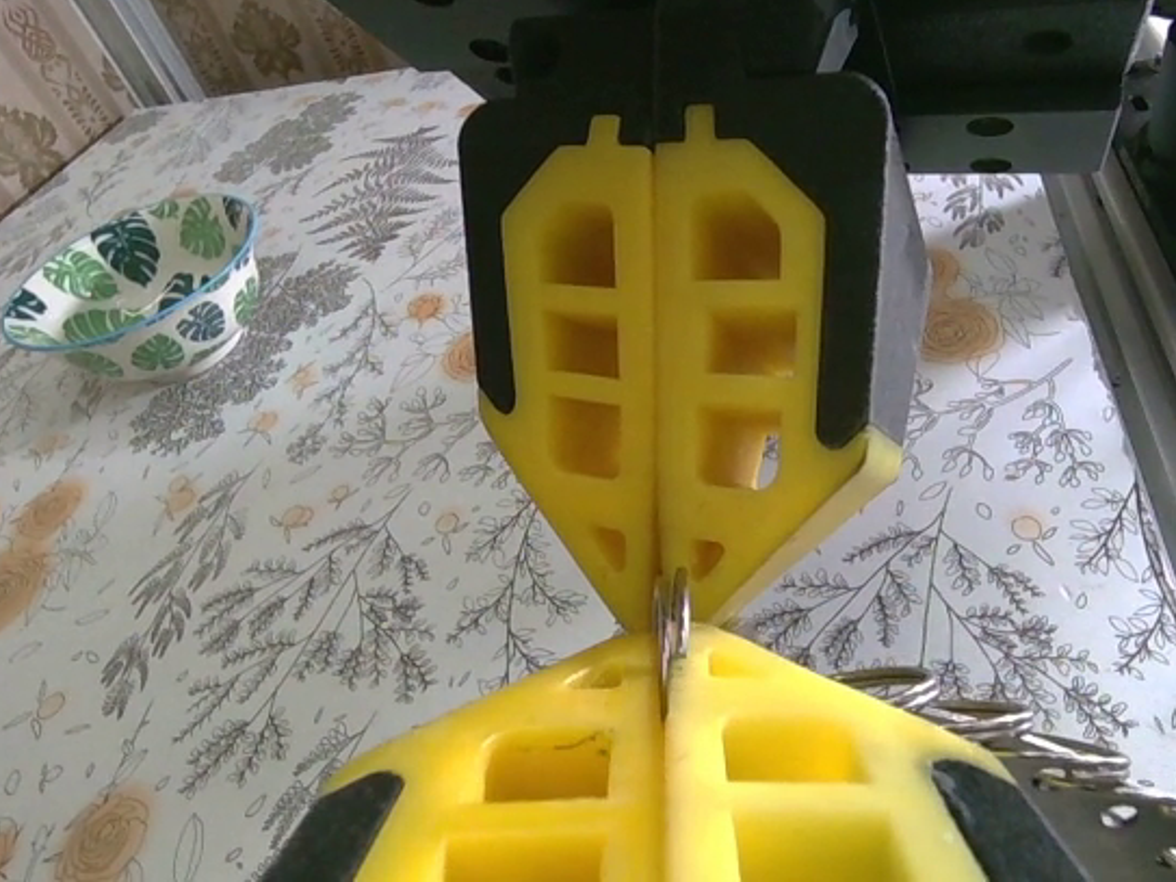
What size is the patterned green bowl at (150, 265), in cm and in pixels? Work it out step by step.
True span ~ 11.9 cm
Opposite edges: (20, 288), (258, 288)
Apparent span = 258 - 20 = 238 px
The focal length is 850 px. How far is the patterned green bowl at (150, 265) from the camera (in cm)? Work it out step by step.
Depth = focal length * true span / apparent span = 850 * 11.9 / 238 = 42.5 cm
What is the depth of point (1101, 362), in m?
0.309
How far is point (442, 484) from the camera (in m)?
0.333
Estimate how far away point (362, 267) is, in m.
0.464
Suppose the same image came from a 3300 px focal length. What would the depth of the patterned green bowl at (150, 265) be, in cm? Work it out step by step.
Depth = focal length * true span / apparent span = 3300 * 11.9 / 238 = 165.0 cm
